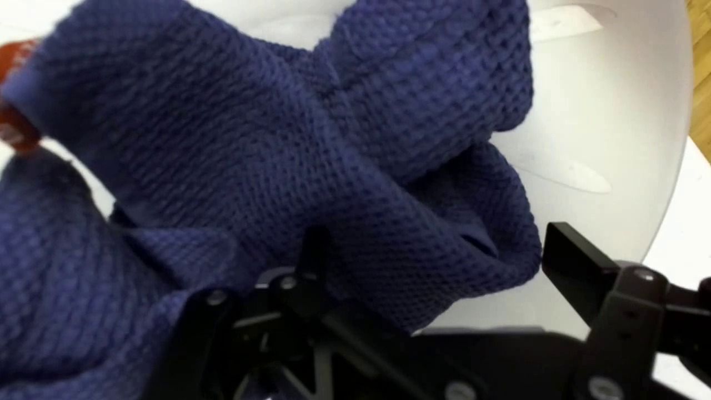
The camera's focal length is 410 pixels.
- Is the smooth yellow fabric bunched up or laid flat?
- The fabric is actually blue with a bumpy texture, and it is bunched up.
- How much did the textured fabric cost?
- Can't tell from the photo.
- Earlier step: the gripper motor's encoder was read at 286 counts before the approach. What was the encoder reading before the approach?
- The encoder read 286 counts before the approach.
- distance from camera to the bowl at (622, 111)?
- 0.210 meters.
- Please report the distance between the lens and the cloth at (266, 150).
- 0.139 meters.
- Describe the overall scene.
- A bunched-up, dark blue textured cloth lies on a smooth, whitish, curved-edged container or dish. Black gripper parts with metal screws fill the bottom of the view. A reddish-orange object peeks out at the left edge, and a patch of wood-like surface shows at the upper right.
